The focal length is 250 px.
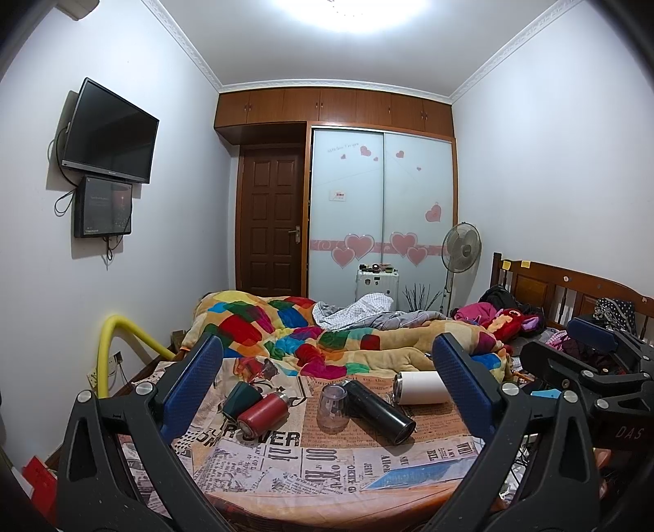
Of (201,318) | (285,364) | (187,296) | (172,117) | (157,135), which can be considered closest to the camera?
(285,364)

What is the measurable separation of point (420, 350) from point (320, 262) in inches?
65.27

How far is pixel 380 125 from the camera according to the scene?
2.237 metres

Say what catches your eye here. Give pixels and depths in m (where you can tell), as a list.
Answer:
- patchwork blanket (286, 327): 1.193 m
- dark green cup (242, 400): 0.469 m
- black flask (378, 406): 0.461 m
- red bottle (264, 414): 0.444 m
- clear cup (332, 406)
- white tumbler (420, 387): 0.503 m

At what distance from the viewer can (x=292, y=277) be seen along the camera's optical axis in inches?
121.72

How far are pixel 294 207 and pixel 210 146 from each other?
1246mm

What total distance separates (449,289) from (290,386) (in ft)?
6.089

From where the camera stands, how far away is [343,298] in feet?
8.125

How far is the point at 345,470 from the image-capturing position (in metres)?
0.348

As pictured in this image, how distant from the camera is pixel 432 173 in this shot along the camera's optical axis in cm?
232.2

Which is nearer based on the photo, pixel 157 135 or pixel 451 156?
pixel 157 135

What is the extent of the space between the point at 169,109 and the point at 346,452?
221.1 centimetres

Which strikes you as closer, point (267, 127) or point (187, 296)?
point (187, 296)

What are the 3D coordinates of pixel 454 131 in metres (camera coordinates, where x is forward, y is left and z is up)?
(2.234, -1.390, 1.450)

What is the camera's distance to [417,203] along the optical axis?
2364 millimetres

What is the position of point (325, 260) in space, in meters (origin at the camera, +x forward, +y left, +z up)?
(2.448, 0.025, 0.036)

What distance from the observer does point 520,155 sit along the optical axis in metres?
1.282

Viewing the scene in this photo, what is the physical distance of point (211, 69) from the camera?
1721 mm
